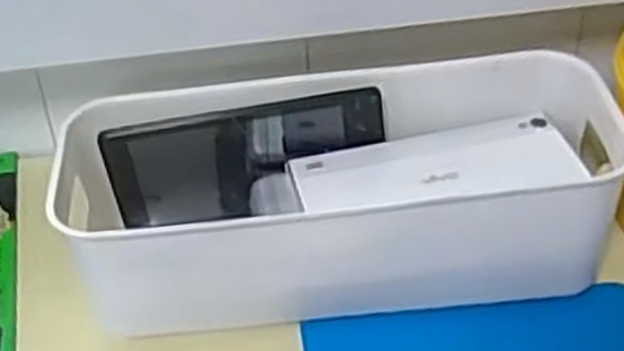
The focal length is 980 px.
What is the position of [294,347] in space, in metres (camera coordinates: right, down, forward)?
(-0.008, 0.077, 0.445)

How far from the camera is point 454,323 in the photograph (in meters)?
0.46

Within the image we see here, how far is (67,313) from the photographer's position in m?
0.46

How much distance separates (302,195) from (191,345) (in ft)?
0.28

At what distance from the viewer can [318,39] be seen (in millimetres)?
545

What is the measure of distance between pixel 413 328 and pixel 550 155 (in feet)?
0.33

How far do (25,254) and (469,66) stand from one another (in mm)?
242

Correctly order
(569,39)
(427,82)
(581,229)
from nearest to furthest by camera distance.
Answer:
(581,229) < (427,82) < (569,39)

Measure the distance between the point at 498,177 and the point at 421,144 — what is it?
0.04 metres

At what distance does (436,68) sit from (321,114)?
60 millimetres

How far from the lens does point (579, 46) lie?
1.812ft

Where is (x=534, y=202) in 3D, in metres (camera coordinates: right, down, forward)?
(0.094, 0.011, 0.432)

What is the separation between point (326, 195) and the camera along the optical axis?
1.481ft

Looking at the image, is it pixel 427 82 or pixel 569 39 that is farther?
pixel 569 39

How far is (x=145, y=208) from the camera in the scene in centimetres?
50.5

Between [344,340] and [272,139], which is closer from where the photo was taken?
[344,340]

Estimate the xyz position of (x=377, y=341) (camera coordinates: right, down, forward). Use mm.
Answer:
(29, 75, 450)

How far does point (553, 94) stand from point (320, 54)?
132 mm

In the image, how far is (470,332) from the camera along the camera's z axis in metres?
0.45

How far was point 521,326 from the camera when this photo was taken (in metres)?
0.45

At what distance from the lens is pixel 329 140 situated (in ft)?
1.59

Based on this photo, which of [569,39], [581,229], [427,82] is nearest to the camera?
[581,229]
